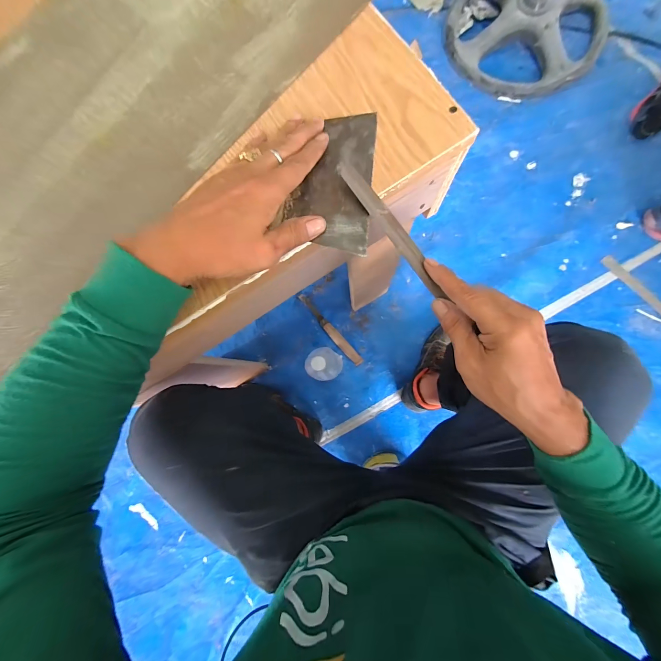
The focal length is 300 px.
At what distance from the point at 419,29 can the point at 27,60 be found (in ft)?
3.92

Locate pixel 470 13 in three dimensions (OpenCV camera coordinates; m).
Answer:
(0.463, -1.051, 0.979)

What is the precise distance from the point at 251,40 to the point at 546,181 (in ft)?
3.15

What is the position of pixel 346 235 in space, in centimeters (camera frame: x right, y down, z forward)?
(1.6, -9.3, 28.8)

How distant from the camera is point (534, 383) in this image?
10.13 inches

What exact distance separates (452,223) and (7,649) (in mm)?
1074

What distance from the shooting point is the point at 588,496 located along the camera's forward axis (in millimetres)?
269

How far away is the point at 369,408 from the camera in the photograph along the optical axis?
2.846 ft

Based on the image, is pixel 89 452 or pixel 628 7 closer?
pixel 89 452

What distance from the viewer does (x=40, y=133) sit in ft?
1.10

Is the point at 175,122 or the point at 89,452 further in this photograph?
the point at 175,122

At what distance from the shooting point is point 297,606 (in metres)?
0.26

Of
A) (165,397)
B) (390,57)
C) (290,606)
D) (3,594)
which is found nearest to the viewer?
(3,594)

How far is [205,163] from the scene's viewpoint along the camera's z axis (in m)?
0.32

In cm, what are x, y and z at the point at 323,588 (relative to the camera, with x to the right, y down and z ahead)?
(-0.7, 25.2, 28.8)

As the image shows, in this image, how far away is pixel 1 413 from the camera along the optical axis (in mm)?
199

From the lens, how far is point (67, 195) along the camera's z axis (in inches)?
12.55

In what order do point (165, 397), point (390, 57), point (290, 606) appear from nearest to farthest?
point (290, 606)
point (390, 57)
point (165, 397)

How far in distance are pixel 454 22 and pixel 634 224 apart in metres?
0.86

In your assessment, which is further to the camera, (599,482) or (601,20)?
(601,20)

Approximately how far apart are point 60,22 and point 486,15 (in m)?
1.24

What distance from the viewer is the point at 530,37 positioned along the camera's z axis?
925 mm

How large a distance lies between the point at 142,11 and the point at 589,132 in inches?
46.36
